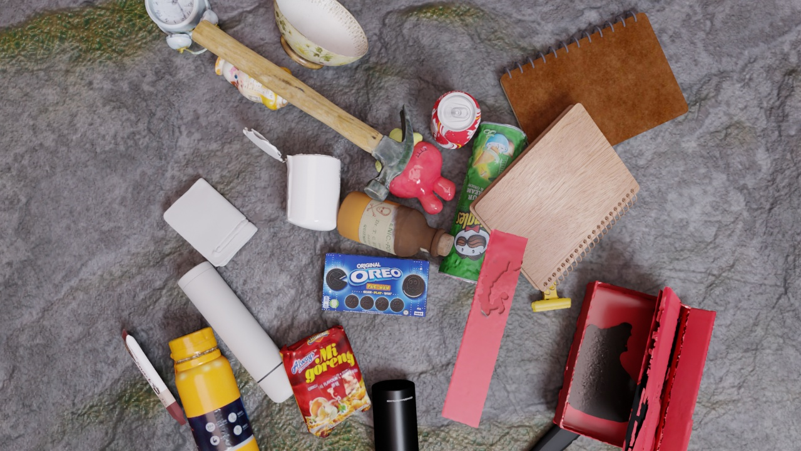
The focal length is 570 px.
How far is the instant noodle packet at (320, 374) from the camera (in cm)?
80.0
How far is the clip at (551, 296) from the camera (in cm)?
81.5
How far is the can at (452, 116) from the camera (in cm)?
78.6
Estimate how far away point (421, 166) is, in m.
0.793
